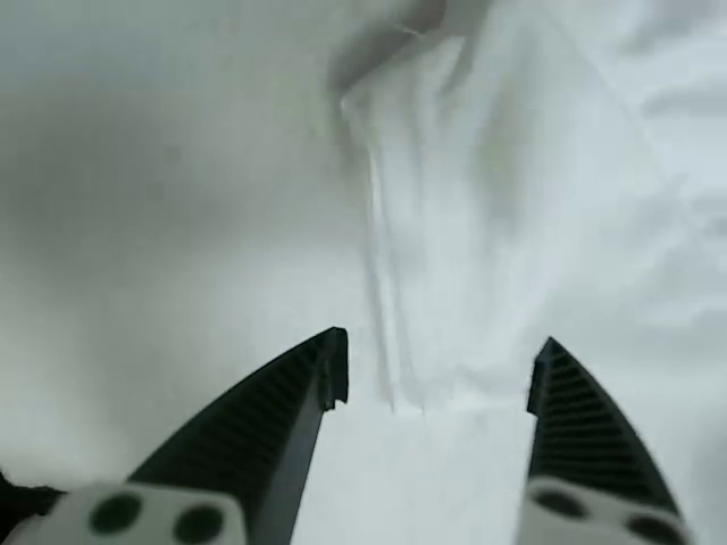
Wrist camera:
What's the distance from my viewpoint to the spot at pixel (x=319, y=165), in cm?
around 15.2 cm
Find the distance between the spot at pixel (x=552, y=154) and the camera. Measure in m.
around 0.154 m
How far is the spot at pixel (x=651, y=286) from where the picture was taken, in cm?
around 16.9 cm
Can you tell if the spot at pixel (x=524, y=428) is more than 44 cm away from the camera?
no
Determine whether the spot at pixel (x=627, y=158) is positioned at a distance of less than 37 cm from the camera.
yes
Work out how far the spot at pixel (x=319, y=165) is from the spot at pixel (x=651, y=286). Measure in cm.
around 11.5 cm
